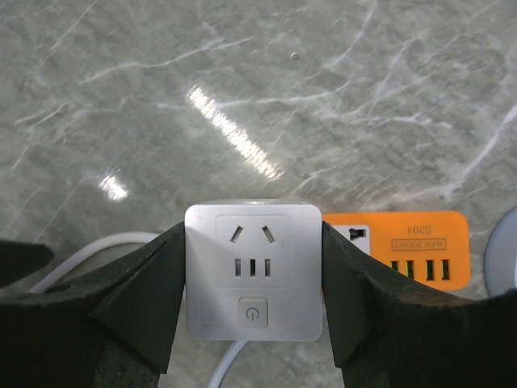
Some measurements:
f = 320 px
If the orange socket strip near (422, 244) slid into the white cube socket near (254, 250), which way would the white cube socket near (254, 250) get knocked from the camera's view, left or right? left
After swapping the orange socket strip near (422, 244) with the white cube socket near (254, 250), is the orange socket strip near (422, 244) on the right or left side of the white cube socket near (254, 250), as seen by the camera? left
